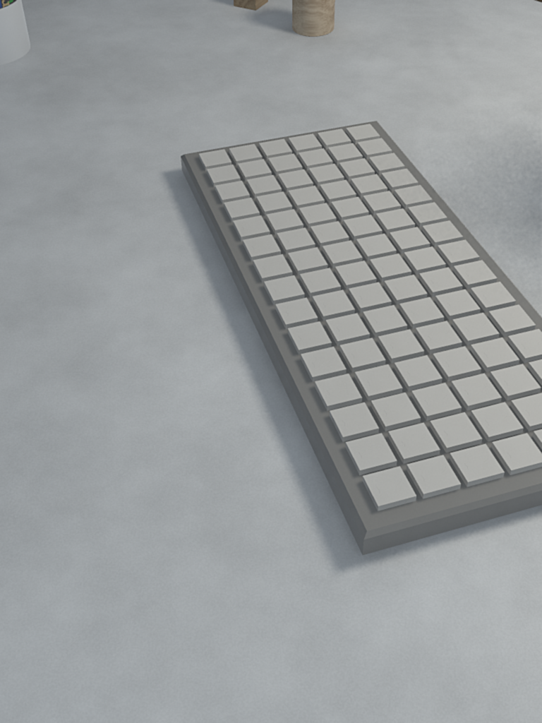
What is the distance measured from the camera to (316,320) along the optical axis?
17.13 inches

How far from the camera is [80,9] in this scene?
761 mm

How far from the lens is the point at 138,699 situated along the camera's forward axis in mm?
313

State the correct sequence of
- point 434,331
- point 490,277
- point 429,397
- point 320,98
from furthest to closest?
point 320,98, point 490,277, point 434,331, point 429,397

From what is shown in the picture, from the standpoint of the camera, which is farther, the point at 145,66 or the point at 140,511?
the point at 145,66

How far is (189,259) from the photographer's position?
499 mm

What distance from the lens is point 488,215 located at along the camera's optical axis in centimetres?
52.5

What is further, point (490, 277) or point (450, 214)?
point (450, 214)

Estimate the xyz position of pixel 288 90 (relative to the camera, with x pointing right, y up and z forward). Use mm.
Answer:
(13, 192, 646)

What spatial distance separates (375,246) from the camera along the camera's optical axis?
0.48 meters

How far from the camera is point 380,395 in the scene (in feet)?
1.30

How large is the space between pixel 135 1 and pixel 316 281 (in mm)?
434

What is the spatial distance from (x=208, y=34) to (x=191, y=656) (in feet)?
1.76

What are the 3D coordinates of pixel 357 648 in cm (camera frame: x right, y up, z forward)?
(3.1, -10.2, 32.5)

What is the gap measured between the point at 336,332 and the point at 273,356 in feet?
0.10

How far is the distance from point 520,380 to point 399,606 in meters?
0.12

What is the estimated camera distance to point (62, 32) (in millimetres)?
727
